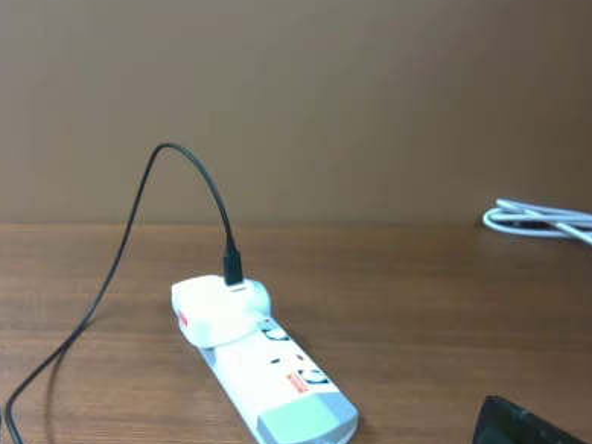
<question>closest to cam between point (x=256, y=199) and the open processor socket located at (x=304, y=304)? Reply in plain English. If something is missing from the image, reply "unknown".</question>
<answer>unknown</answer>
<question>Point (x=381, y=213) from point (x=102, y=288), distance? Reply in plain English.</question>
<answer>In the real scene, point (x=381, y=213) and point (x=102, y=288) are separated by 36.6 centimeters, point to point.</answer>
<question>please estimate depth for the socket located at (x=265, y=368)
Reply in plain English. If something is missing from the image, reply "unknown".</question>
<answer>The range from the camera to the socket located at (x=265, y=368) is 34.9 centimeters.</answer>
